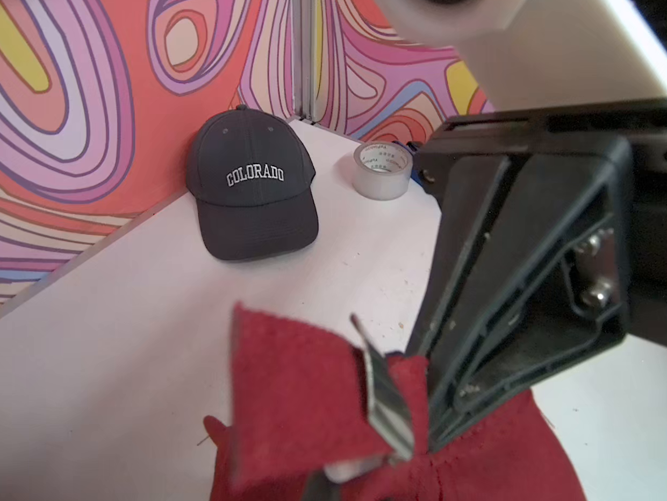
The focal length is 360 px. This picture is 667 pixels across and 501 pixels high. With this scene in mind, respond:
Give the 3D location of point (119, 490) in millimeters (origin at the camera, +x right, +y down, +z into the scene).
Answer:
(-177, 186, 307)

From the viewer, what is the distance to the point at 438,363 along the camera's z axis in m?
0.094

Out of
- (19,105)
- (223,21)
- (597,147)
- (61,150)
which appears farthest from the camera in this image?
(223,21)

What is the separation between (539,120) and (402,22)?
56 mm

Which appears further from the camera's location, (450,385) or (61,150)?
(61,150)

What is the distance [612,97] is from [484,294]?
0.220ft

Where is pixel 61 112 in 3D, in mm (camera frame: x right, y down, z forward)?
(-317, -151, 425)

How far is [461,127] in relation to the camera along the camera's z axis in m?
0.139

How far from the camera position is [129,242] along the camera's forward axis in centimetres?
49.5

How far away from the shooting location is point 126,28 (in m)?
0.450

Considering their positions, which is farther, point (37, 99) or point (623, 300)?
point (37, 99)

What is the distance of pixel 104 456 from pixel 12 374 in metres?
0.137

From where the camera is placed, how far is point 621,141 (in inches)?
3.51

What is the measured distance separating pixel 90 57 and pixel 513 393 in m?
0.532

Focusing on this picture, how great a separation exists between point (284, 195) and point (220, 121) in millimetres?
132

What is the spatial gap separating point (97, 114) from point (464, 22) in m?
0.513

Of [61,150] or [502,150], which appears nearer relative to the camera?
[502,150]

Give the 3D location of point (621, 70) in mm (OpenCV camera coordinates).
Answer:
(77, -45, 93)

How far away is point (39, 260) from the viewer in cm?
46.3

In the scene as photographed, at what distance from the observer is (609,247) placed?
0.096 meters

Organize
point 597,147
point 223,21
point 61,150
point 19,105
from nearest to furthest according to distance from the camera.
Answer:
1. point 597,147
2. point 19,105
3. point 61,150
4. point 223,21

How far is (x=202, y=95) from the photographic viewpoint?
0.582 metres

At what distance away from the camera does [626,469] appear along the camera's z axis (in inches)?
13.06
